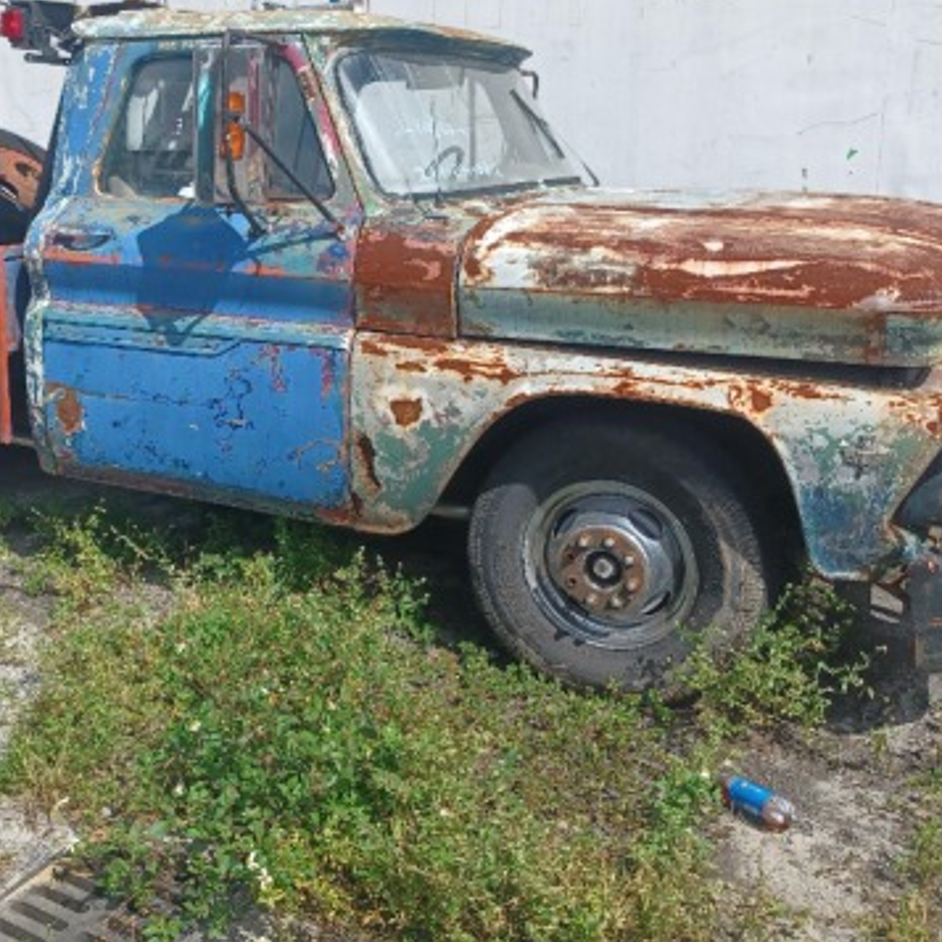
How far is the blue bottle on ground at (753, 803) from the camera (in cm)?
333.0
